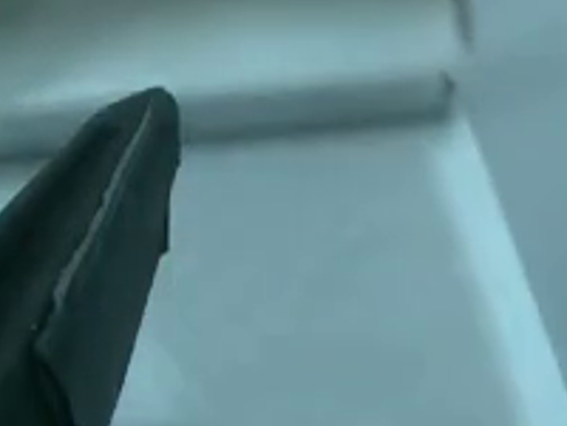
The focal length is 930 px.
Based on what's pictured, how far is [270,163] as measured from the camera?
802 mm

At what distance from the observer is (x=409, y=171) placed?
2.543 ft

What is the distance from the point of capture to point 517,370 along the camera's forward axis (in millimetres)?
699

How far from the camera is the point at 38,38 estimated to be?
743 millimetres

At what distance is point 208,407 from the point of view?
73.6 cm

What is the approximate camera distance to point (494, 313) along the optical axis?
718mm

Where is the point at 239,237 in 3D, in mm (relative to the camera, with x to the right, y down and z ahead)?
(-32, 18, 783)

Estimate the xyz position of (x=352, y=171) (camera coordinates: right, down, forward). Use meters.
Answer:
(0.061, -0.036, 0.785)

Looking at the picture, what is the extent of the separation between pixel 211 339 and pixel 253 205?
114 mm

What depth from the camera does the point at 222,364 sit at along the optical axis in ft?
2.451

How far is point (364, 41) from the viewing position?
0.701 metres

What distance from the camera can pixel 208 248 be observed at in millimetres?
784

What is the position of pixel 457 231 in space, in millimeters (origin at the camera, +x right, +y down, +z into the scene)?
(144, 15, 748)
